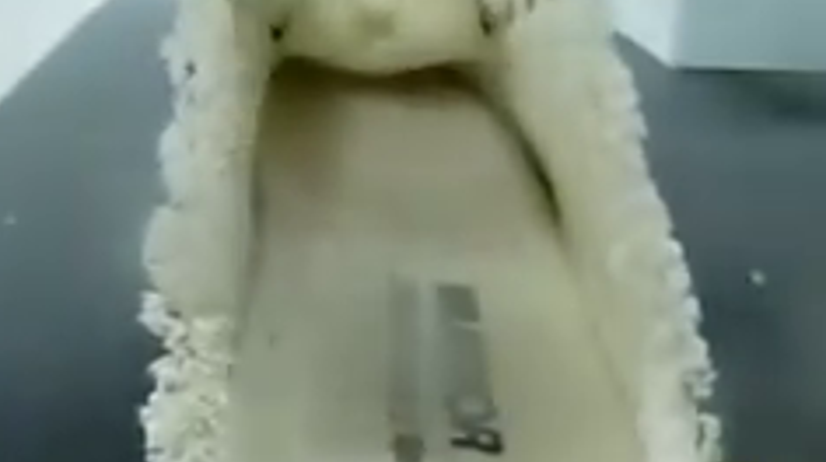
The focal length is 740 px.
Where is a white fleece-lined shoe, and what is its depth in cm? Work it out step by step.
Location: (432, 432)
Endpoints: (151, 323), (689, 289)
Apparent size = √((689 - 151)² + (323 - 289)²) = 539 px
True size ≈ 7.3 cm
Distance from the camera = focal length · true size / apparent size = 740 · 7.3 / 539 = 10.0 cm
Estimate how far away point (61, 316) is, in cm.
17.9
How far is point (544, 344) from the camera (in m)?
0.124
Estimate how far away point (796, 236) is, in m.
0.226
